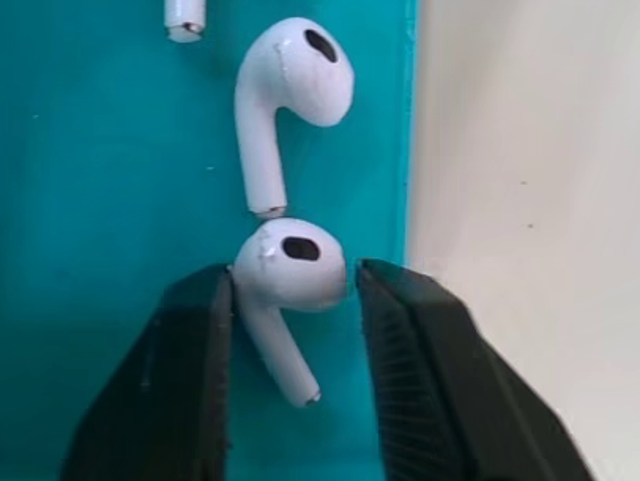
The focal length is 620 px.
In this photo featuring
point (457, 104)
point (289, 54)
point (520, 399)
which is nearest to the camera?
point (520, 399)

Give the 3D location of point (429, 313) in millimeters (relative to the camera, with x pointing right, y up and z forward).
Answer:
(13, -9, 75)

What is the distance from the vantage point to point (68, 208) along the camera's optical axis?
10.1cm

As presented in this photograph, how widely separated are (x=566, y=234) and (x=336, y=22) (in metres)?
0.069

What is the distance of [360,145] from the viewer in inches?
4.57

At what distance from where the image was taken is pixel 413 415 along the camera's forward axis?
72 mm

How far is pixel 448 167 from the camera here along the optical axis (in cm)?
13.2

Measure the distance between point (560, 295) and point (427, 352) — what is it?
0.081 metres

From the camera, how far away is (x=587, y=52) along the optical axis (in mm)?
139

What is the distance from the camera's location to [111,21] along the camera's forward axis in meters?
0.100

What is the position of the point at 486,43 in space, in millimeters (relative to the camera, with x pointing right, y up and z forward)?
(35, 41, 132)

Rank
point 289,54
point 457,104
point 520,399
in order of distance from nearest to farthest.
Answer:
1. point 520,399
2. point 289,54
3. point 457,104

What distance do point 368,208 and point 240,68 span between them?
35 millimetres

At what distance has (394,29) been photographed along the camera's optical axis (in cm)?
11.6

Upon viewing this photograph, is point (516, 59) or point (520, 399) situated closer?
point (520, 399)

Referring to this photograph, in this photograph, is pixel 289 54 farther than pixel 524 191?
No

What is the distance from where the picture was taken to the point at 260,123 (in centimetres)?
10.2

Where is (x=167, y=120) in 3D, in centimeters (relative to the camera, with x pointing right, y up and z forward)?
(-2.6, 2.1, 10.4)

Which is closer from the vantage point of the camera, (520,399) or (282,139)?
(520,399)

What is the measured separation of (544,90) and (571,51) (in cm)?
1.1

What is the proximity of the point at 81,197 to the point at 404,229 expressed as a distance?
0.059 meters

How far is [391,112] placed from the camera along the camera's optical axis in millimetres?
118
